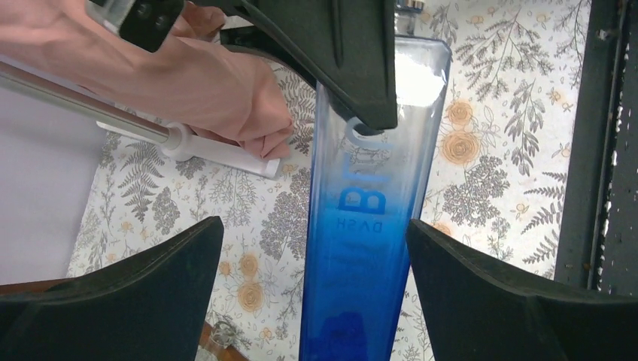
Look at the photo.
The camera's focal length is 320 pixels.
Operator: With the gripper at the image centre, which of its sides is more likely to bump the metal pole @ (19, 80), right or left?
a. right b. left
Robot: b
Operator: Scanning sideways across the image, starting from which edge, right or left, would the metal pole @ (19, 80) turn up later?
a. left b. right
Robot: b
